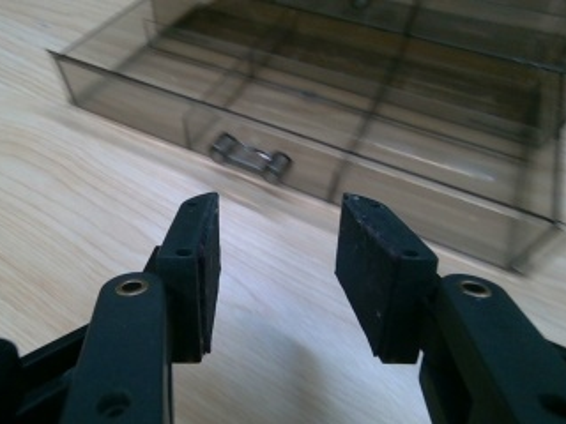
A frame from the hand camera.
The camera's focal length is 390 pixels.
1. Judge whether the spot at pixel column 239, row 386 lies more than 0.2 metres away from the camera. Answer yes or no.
No.
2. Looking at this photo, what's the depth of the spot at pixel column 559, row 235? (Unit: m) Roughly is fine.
0.13 metres.
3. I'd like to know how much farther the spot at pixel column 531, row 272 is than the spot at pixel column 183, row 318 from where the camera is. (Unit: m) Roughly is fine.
0.08 metres.
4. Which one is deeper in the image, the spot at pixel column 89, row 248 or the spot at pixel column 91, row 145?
The spot at pixel column 91, row 145.
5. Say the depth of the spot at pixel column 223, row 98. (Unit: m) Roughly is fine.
0.21 metres.
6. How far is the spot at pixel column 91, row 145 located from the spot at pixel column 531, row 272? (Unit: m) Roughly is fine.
0.19 metres.
